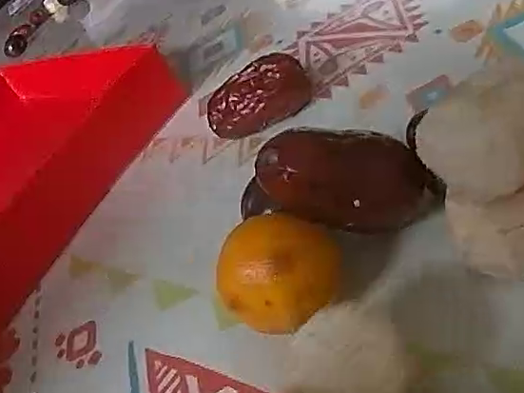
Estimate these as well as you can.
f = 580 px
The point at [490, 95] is 1.7 inches above the table.
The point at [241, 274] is 1.1 inches above the table.
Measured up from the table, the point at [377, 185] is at 1.1 inches.
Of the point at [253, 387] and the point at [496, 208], the point at [496, 208] is higher.
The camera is 4.9 inches above the table.
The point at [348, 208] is 1.0 inches above the table.
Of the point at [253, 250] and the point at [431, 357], the point at [431, 357] is lower.
